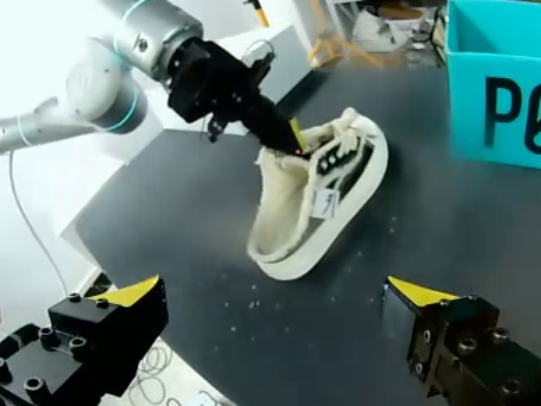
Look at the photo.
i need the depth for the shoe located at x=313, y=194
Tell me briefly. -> Around 314 millimeters.
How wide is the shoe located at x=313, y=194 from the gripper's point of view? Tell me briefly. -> About 136 millimeters across.
